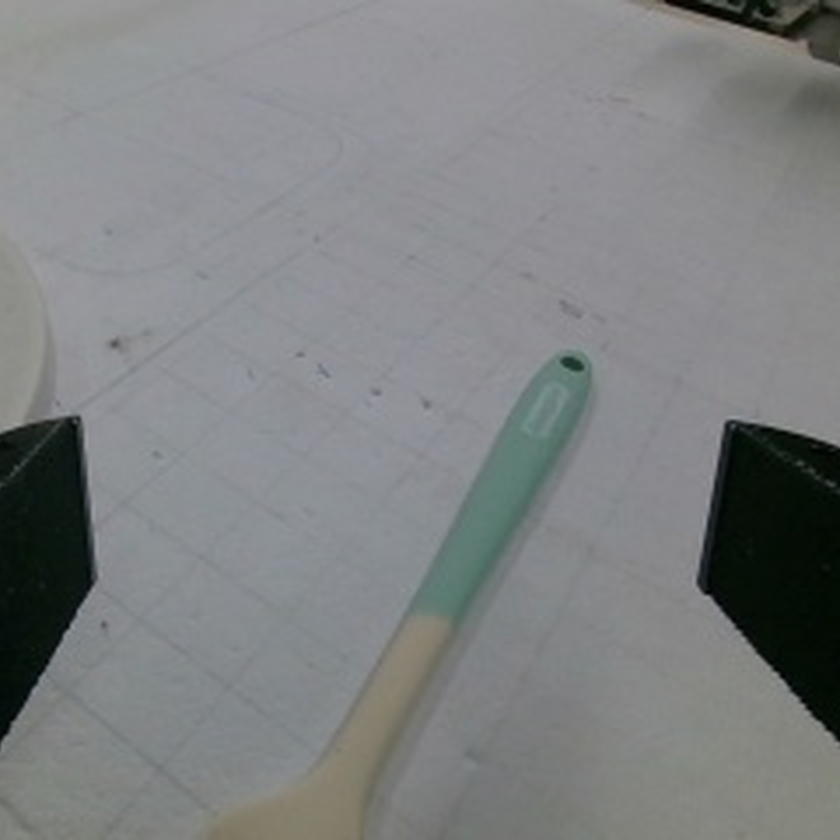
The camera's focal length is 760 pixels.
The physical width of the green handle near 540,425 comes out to 1.5cm.
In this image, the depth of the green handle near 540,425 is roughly 20.8cm.
